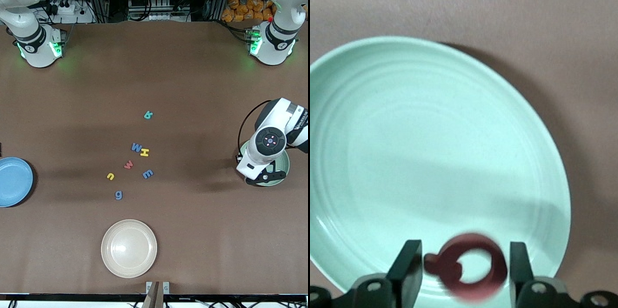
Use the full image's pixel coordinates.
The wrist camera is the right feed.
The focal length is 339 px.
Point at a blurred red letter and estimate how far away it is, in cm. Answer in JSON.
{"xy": [470, 270], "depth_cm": 23.4}
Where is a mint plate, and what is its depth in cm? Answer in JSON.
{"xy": [406, 155], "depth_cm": 22.6}
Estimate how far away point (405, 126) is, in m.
0.219
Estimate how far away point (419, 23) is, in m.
0.202
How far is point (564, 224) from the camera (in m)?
0.186
